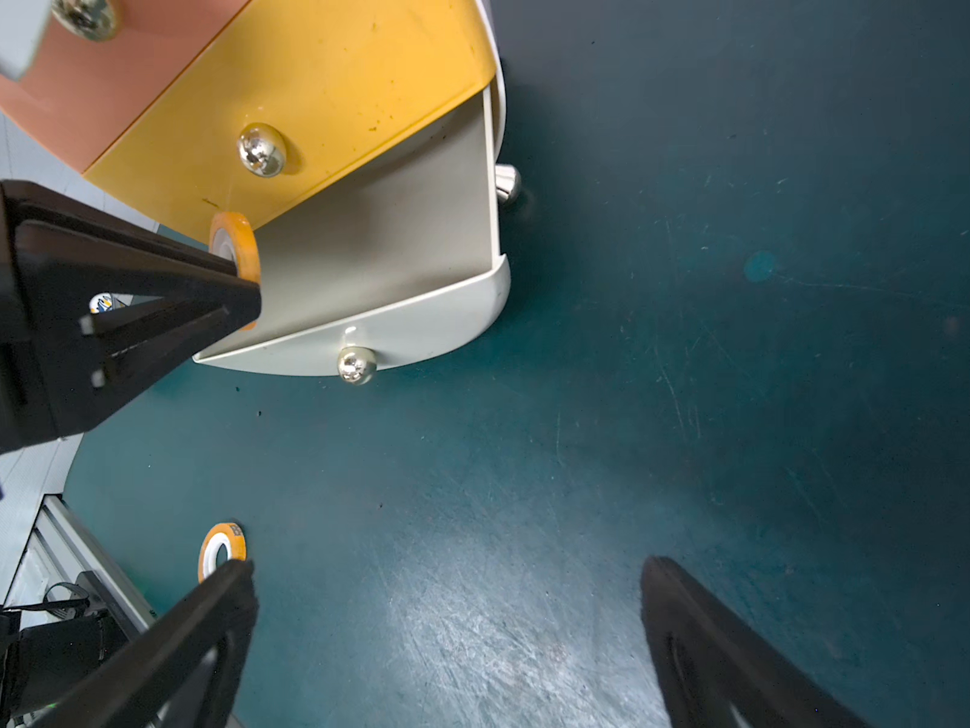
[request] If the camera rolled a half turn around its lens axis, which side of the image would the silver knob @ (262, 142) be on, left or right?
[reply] Right.
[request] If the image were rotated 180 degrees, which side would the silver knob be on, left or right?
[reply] Right.
